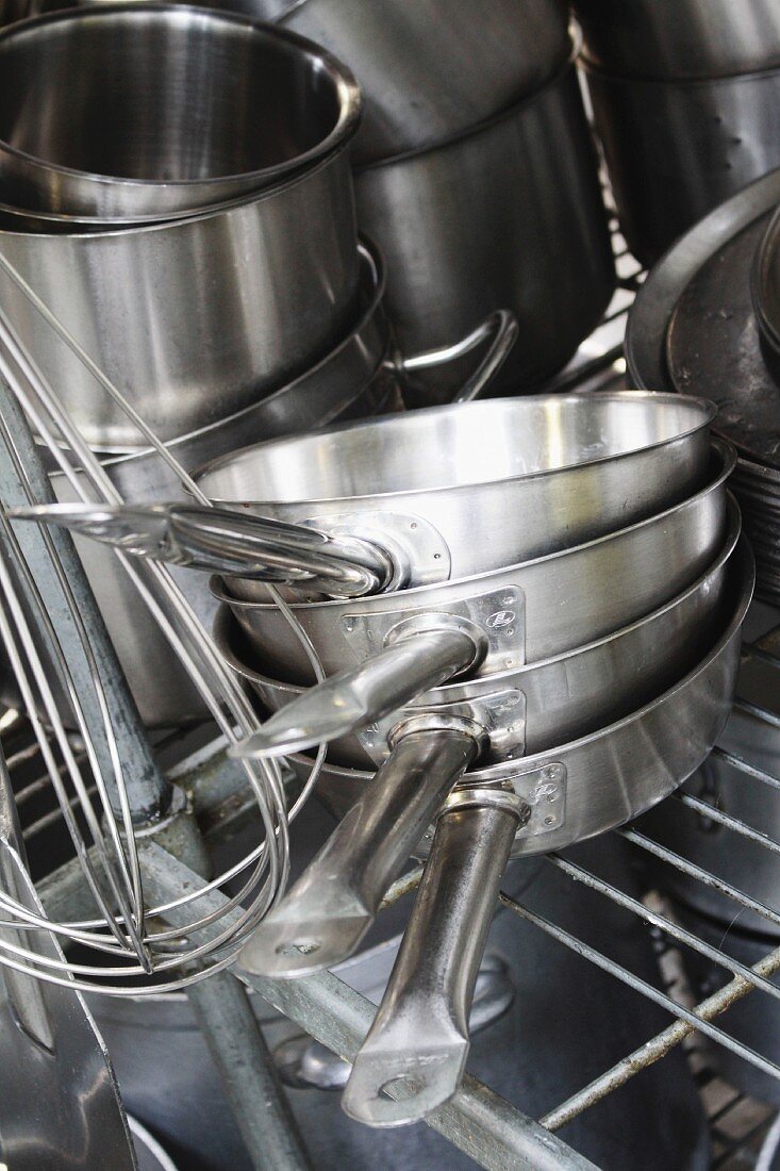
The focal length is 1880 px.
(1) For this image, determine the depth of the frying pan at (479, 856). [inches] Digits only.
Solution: 29.4
